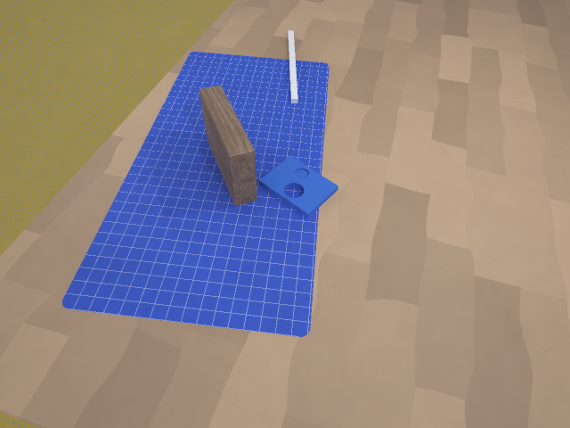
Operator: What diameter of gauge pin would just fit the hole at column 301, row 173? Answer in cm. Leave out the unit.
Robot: 2.0
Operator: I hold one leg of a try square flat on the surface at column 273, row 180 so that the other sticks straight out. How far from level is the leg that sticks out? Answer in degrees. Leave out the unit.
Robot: 90
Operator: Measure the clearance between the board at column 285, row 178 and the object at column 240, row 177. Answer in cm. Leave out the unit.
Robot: 1.2
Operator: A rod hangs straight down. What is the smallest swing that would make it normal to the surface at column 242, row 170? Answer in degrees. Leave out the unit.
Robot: 90
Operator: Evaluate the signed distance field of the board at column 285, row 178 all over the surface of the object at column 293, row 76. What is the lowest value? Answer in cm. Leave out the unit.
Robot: 14.1
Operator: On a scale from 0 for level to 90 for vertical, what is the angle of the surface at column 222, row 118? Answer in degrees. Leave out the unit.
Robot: 0
